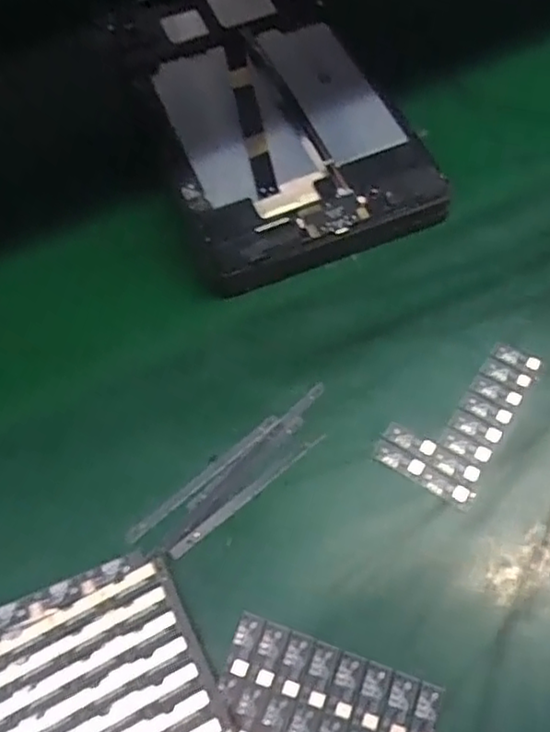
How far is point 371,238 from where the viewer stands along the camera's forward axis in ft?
1.32

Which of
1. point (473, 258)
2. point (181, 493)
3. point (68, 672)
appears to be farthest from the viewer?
point (473, 258)

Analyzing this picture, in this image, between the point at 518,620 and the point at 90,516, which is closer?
the point at 518,620

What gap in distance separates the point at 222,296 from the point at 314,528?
0.467 ft

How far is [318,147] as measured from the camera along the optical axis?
16.78 inches

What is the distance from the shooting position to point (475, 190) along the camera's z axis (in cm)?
41.6

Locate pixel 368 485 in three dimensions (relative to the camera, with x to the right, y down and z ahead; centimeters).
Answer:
(4.7, 6.0, 34.5)

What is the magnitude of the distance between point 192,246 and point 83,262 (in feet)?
0.23

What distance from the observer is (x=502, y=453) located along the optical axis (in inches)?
13.57

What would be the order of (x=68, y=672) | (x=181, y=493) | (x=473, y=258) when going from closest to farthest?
1. (x=68, y=672)
2. (x=181, y=493)
3. (x=473, y=258)

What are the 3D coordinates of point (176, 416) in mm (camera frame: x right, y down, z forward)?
(-53, 27, 371)

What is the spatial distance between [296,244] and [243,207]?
0.04 meters

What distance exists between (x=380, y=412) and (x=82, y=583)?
6.62 inches

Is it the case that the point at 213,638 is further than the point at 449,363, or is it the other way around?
the point at 449,363

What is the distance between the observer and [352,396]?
36.4cm

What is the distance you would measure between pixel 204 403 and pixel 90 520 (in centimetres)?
8.2

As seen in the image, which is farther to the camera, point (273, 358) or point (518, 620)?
point (273, 358)

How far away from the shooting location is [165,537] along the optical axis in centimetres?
34.0

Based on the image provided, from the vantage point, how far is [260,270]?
39.3 centimetres

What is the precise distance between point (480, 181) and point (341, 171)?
0.09 m

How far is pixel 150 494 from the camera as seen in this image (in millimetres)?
352

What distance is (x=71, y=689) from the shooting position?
30.9cm

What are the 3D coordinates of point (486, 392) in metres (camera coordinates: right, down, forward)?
(0.112, 0.014, 0.358)
